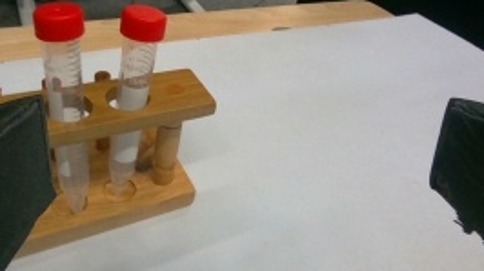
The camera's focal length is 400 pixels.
Can you estimate how wide the red cap at <57, 17> actually is? I need it in centimetres. Answer: The red cap at <57, 17> is roughly 1.9 centimeters across.
Figure out whether the wooden tube rack or the red cap at <57, 17> is nearer the camera. Answer: Comparing the red cap at <57, 17> and the wooden tube rack, the smaller distance from the camera belongs to the red cap.
